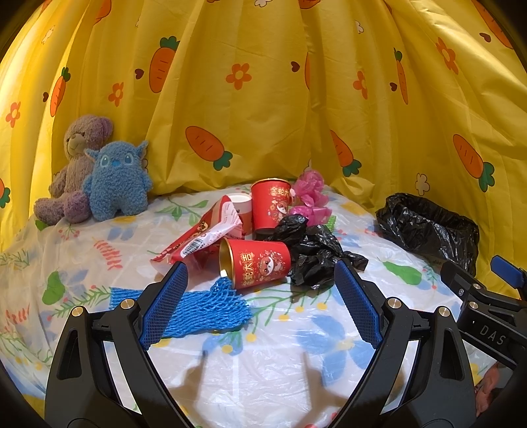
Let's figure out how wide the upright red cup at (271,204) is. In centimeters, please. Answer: 6.8
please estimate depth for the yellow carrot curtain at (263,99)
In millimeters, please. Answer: 480
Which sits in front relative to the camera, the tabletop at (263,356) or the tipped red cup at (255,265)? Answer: tabletop
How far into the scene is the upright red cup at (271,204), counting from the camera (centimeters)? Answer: 32.4
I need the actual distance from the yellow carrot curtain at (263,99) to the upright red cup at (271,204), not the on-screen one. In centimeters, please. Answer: 32.7
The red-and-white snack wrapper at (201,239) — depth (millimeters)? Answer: 237
